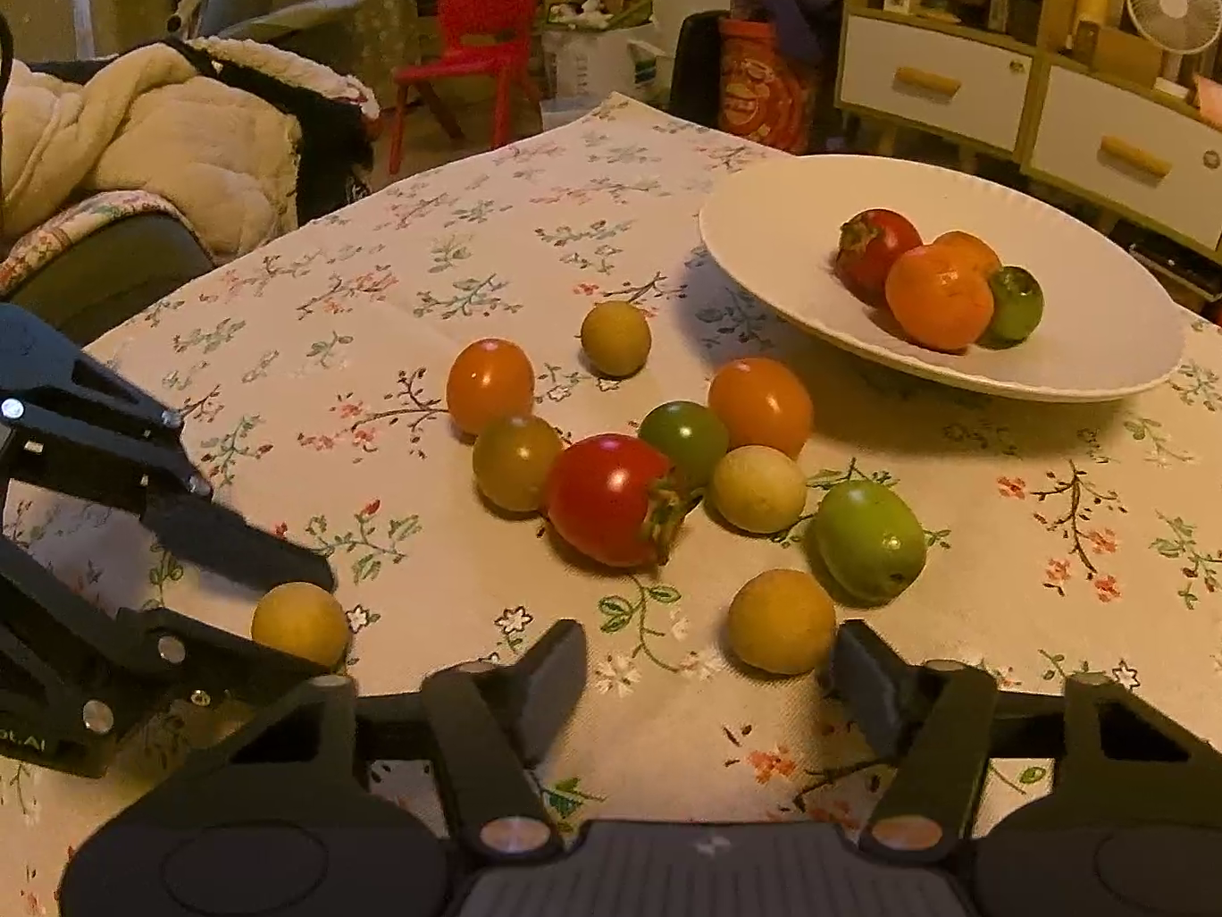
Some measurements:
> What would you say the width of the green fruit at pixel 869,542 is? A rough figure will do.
around 27 mm
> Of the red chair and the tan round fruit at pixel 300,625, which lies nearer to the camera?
the tan round fruit
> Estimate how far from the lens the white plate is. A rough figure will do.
around 217 mm
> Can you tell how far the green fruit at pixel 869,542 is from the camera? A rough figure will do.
around 164 mm
